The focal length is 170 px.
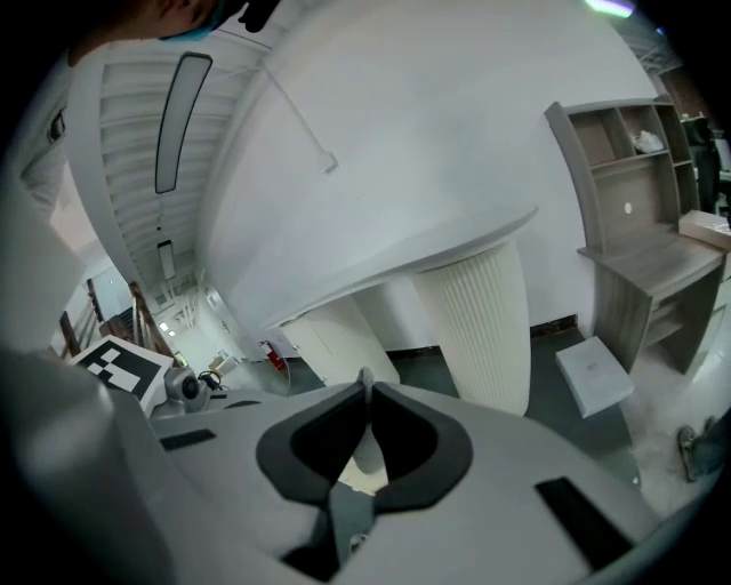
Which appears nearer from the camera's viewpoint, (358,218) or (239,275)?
(358,218)

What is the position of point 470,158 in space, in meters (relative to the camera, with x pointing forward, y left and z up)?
(0.528, -0.410, 0.568)

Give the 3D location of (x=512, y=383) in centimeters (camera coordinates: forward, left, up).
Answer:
(39.1, -42.3, -25.5)

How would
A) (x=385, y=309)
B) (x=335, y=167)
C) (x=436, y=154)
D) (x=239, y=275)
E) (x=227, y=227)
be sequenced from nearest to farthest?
(x=436, y=154) → (x=335, y=167) → (x=385, y=309) → (x=227, y=227) → (x=239, y=275)

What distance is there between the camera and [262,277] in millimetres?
1524

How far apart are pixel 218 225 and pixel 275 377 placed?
2019 millimetres

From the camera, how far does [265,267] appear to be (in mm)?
1430

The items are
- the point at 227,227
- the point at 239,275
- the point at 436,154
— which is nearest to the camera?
the point at 436,154

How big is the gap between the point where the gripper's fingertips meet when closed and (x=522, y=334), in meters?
0.462

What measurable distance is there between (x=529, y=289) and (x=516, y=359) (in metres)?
0.513

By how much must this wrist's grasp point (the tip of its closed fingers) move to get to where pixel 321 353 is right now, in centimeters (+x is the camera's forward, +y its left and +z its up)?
(64.3, 21.2, -20.4)

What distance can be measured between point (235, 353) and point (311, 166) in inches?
179.65

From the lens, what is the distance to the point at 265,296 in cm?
164.5

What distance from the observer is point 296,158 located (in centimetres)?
83.4

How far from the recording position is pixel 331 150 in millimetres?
739

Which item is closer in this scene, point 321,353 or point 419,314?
point 321,353

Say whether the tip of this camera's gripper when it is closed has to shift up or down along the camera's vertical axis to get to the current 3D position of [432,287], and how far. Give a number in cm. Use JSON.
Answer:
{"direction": "up", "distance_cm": 7.6}

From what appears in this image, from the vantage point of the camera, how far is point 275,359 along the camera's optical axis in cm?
212.2

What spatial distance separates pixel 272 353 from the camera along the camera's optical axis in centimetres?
210.2

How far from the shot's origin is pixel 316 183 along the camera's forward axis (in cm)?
86.6

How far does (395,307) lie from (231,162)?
1896 millimetres

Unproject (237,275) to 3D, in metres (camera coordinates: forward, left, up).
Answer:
(1.791, 1.617, 0.262)

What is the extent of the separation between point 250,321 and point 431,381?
2.421 metres

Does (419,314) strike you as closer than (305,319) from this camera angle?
No

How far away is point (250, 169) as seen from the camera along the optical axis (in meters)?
1.009

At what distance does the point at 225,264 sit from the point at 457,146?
2592mm

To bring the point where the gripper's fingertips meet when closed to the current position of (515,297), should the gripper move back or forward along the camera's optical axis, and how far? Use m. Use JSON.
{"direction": "forward", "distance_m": 0.207}
